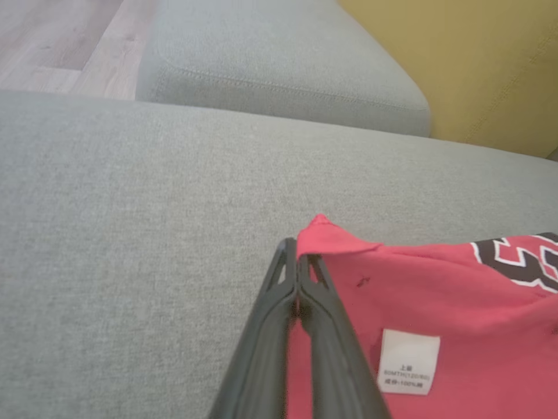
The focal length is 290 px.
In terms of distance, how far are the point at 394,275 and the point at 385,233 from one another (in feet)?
0.323

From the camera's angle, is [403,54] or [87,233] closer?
[87,233]

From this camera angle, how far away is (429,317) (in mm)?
127

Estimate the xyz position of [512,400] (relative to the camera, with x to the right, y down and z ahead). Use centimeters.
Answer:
(11.5, 9.4, 12.4)

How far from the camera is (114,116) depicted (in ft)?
0.856

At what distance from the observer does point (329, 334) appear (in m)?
0.065

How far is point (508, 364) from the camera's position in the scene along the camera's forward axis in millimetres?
131

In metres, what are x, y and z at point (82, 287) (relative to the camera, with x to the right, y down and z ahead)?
(-0.100, 0.040, 0.146)

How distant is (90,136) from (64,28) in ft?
4.358

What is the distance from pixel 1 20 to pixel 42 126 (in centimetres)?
139.4

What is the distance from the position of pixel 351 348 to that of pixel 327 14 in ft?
2.836

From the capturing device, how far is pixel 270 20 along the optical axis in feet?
1.868

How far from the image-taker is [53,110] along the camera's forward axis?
0.249 meters

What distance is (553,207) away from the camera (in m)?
0.309

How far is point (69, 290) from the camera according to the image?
0.144m

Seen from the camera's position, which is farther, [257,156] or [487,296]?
[257,156]

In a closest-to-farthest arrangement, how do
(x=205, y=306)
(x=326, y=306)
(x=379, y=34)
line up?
(x=326, y=306) < (x=205, y=306) < (x=379, y=34)

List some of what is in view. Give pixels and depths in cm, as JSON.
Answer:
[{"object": "red fabric", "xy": [446, 315], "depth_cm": 12.7}]
